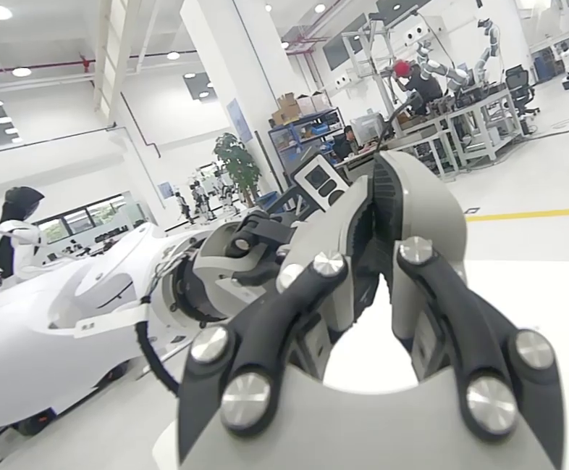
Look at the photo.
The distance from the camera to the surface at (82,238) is 744.9 cm.
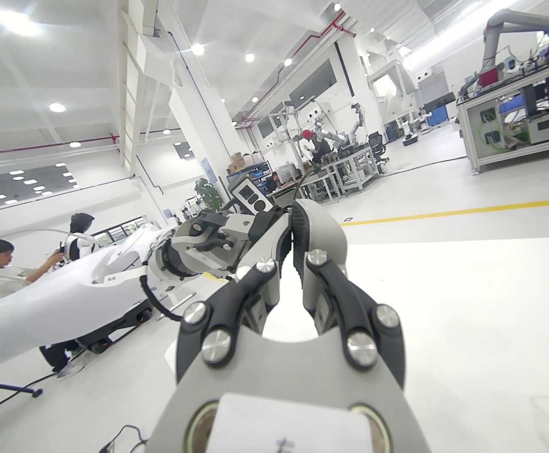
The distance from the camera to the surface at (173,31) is 446.0 cm.
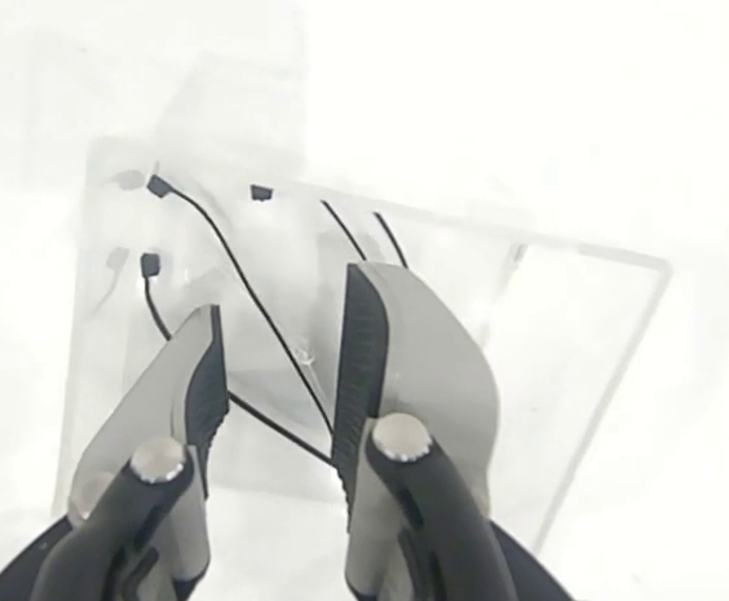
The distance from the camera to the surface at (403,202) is 13.6 cm.
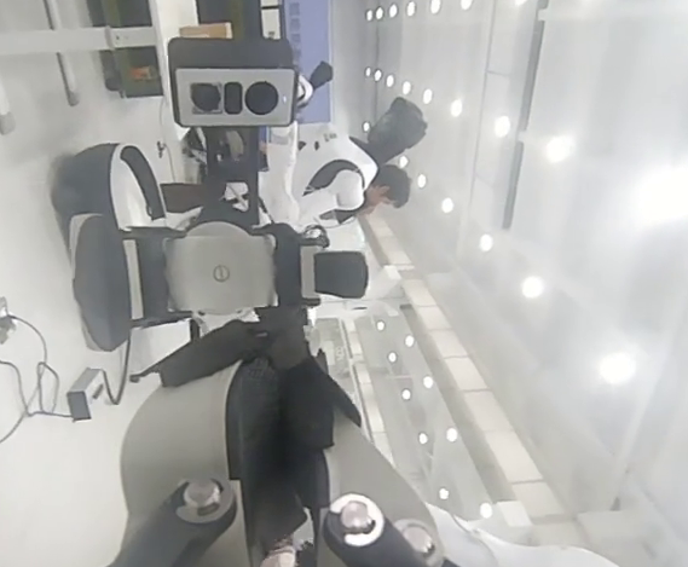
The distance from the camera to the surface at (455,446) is 631.0 cm.
